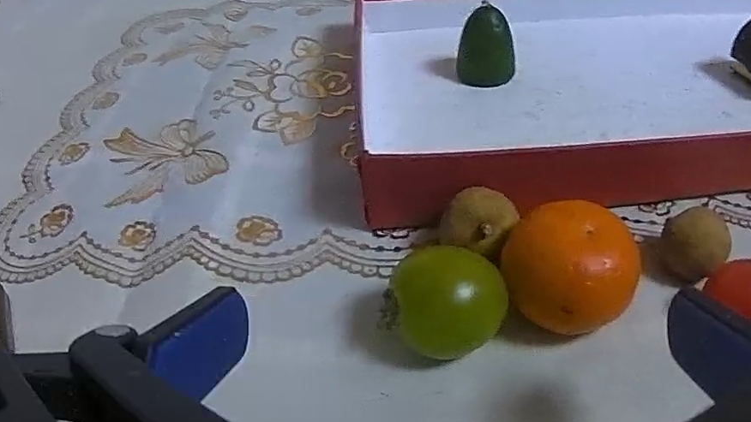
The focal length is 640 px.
1. Advising a photographer using on-camera flash on two matching objects: which risks being overexposed, the dark green fruit at (488, 45) or the round green fruit at (445, 297)?
the round green fruit
2. Pushing the red-walled tray at (627, 104) from its left side in the image, would it travel toward the middle or the edge of the photo?
the edge
3. If this photo were placed immediately to the right of another photo, would the red-walled tray at (627, 104) be closer to the join than to this photo's outer edge?
no
4. If a depth image from this camera shows near things brighter, would the round green fruit at (445, 297) appear brighter than the dark green fruit at (488, 45)?
yes
